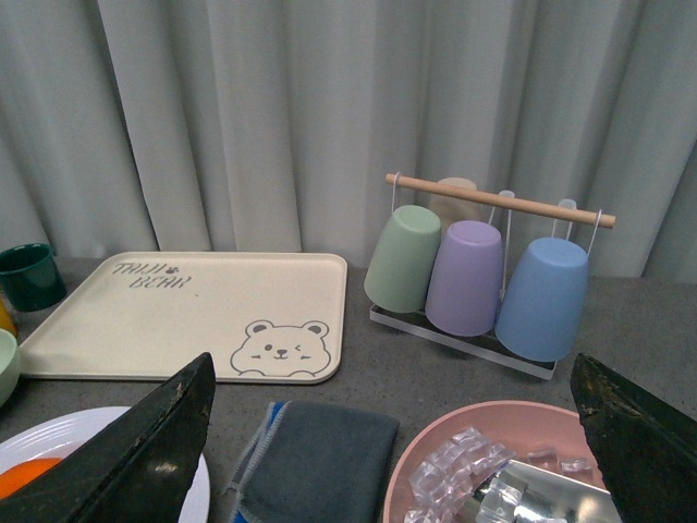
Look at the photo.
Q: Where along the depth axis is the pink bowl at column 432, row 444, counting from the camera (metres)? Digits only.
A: 0.308
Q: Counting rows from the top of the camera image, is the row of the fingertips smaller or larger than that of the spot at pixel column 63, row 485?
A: smaller
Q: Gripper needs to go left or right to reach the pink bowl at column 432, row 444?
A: right
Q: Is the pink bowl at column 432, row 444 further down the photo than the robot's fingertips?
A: yes
